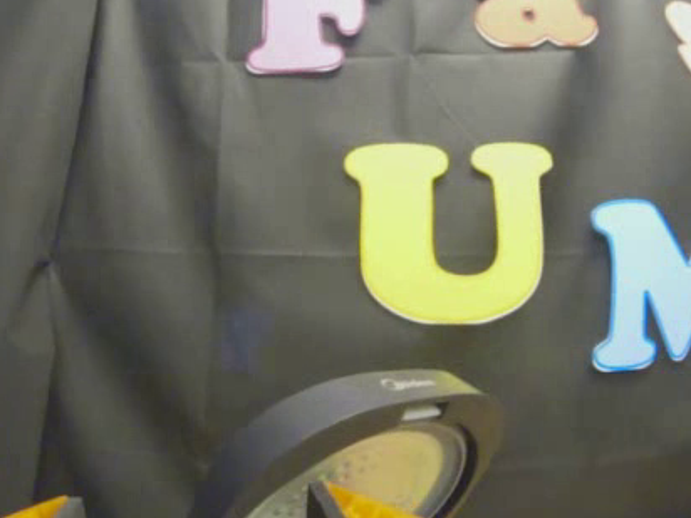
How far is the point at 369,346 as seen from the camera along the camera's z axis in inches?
33.85

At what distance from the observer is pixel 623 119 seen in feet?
2.915

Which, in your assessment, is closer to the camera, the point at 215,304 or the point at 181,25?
the point at 215,304

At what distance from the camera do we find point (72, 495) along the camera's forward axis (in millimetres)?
843

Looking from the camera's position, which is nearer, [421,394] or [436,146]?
[421,394]

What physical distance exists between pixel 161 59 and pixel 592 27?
2.969ft

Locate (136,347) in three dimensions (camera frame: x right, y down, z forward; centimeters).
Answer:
(-35.9, 18.3, 87.5)

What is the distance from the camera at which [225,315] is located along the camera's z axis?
88.1cm

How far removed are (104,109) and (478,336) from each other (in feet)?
2.793

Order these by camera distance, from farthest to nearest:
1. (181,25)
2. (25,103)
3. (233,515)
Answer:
(181,25)
(25,103)
(233,515)

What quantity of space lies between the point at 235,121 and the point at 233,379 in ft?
1.729

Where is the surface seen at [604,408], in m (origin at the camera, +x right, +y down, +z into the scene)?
(0.460, 0.284, 0.814)

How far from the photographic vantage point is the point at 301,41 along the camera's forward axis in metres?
0.966

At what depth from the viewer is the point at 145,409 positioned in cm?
86.4

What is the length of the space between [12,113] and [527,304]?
98.0 cm

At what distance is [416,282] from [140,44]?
787 millimetres

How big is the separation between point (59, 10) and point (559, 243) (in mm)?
1104

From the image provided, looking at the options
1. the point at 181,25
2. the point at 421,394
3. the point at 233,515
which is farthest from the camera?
the point at 181,25

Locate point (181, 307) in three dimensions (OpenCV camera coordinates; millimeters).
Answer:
(-278, 98, 885)

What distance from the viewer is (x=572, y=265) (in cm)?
85.8

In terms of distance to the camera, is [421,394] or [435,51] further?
[435,51]

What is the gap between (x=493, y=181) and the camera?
87.8cm

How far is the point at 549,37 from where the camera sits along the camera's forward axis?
926 millimetres
